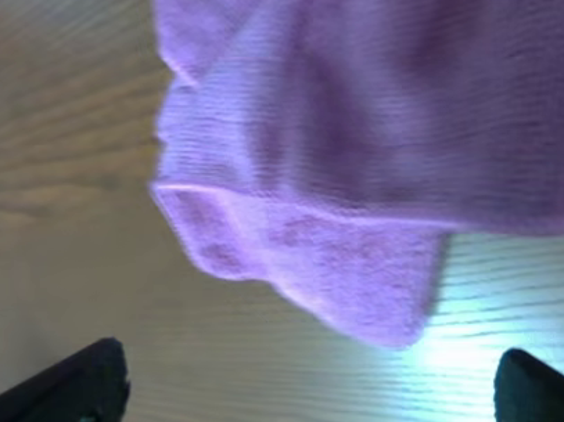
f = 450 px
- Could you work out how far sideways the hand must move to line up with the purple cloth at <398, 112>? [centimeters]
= right: 2.6
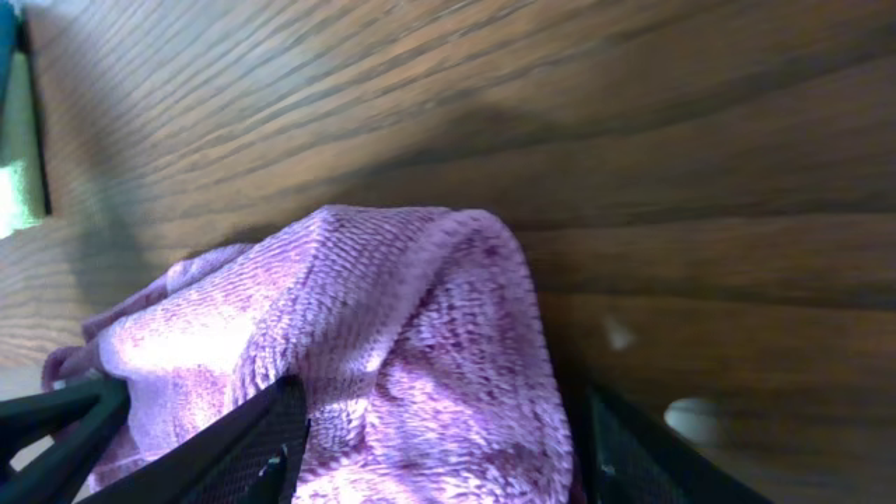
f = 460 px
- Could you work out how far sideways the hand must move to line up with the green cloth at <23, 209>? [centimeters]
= left: 28.1
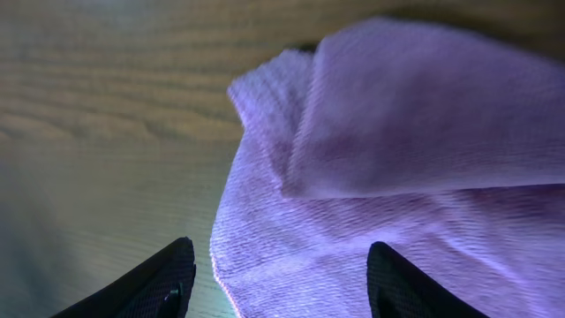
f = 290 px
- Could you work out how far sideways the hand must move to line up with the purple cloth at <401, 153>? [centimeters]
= right: 5.6
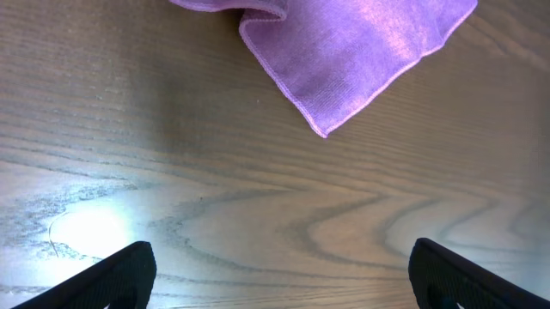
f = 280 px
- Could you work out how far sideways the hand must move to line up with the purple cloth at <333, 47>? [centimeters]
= right: 5.0
